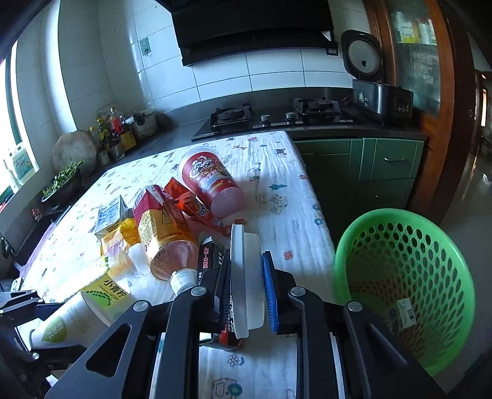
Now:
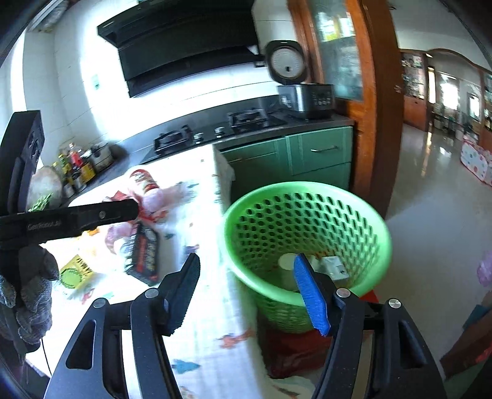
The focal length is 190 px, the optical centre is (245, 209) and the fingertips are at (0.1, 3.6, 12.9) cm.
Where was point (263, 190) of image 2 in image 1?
[371, 215]
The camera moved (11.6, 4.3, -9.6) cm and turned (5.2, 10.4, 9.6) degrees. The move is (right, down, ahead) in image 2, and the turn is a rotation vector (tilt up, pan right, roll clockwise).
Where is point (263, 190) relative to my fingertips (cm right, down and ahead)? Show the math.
Same point in image 1: (371, 215)
Lens distortion: too large to triangulate
Depth: about 37.5 cm
Right of the camera: about 3.7 cm
Down from the camera: about -3.8 cm
Offset = (right, down, depth) - fingertips = (3.7, -3.8, 37.5) - (0.1, 3.6, 12.9) = (3.6, -7.4, 24.6) cm
Would the fingertips close on that exact spot? no
